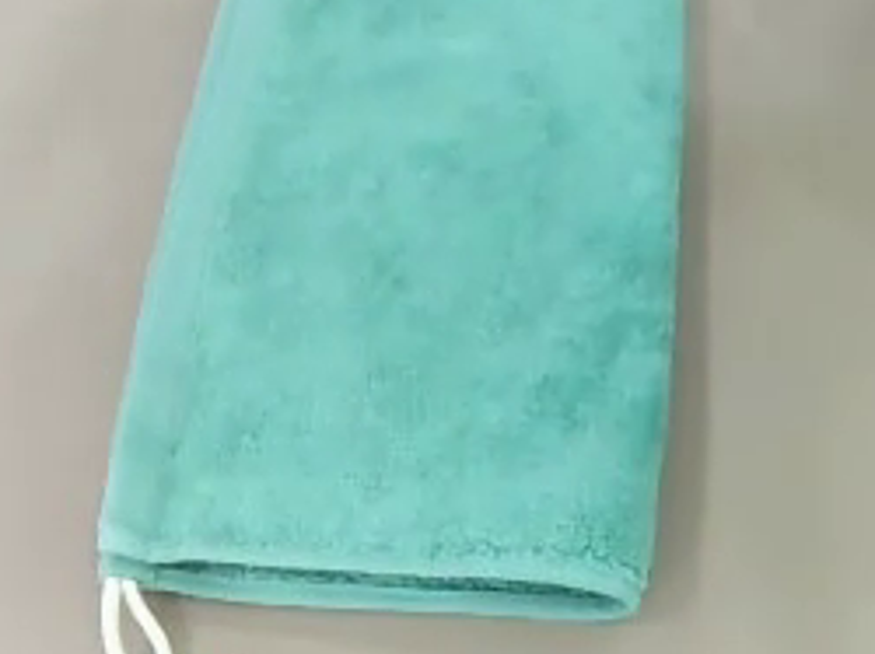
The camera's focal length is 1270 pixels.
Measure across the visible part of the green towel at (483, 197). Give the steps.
True size ≈ 17.6 cm
Edges: (176, 174), (675, 212)
Size in pixels = √((675 - 176)² + (212 - 174)²) = 500 px
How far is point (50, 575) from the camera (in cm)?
36.6
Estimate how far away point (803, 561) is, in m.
0.37
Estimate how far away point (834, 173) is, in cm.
43.4
